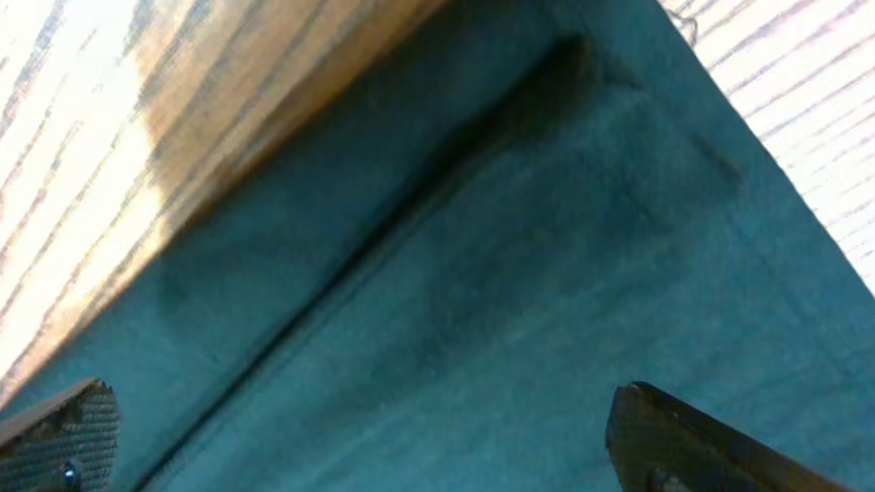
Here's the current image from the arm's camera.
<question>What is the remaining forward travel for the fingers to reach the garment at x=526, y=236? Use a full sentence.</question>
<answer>The gripper's remaining advance to be level with the garment at x=526, y=236 is 0.067 m.</answer>
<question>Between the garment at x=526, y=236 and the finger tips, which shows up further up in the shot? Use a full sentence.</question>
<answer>The garment at x=526, y=236 is further up in the shot.</answer>
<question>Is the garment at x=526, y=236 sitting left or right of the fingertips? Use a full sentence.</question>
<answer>To bring the tool in line with the garment at x=526, y=236, nudge it right.</answer>
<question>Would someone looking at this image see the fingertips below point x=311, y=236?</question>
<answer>Yes.</answer>
